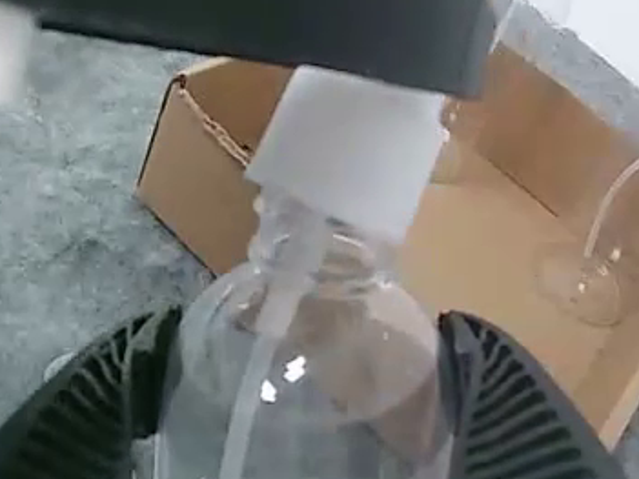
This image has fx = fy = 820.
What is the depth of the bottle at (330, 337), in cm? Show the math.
Actual size ≈ 4.0 cm
Edges: (180, 326), (437, 346)
Apparent size = √((437 − 180)² + (346 − 326)²) = 258 px
Depth = focal length × actual size / apparent size = 820 × 4.0 / 258 = 12.7 cm
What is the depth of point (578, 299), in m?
0.327
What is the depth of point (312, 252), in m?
0.116
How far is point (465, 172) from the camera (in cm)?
36.6
